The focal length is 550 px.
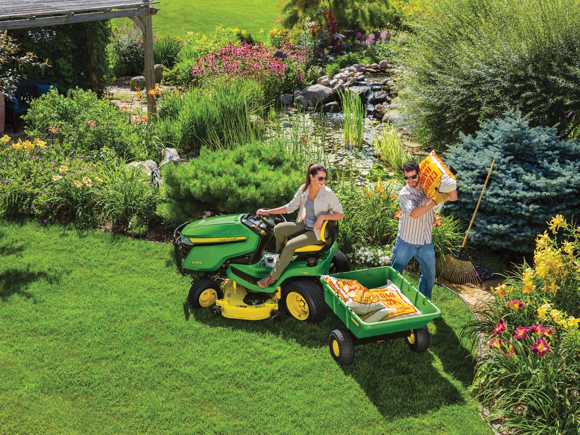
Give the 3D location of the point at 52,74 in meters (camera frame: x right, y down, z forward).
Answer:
(-5.29, -3.18, 12.08)

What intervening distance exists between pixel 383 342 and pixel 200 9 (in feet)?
81.5

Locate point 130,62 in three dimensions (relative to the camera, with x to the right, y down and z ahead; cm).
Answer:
(-471, -459, 1602)

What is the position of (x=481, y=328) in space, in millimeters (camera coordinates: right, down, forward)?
(1720, 994, 4919)

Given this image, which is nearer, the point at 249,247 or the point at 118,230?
the point at 249,247

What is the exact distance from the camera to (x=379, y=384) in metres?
4.45

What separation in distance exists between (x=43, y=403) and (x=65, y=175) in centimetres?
384

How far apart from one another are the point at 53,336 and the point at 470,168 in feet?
16.0

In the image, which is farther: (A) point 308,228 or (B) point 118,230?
(B) point 118,230

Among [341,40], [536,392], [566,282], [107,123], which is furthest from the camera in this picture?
[341,40]

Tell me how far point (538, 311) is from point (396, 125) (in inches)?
276

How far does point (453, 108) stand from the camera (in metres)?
8.43

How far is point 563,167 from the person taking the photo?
6337 mm

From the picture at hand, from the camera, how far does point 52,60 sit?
12.2 m

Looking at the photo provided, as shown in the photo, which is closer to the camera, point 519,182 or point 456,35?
point 519,182

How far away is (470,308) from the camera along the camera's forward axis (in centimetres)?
557

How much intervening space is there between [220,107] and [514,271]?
5.47 meters

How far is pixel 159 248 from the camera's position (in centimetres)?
651

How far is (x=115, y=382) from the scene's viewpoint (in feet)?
14.4

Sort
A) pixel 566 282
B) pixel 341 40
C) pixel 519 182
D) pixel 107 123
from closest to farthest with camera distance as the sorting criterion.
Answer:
pixel 566 282 → pixel 519 182 → pixel 107 123 → pixel 341 40

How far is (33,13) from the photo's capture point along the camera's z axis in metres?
9.06

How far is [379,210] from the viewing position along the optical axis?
6557 mm

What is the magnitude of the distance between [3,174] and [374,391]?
5906mm
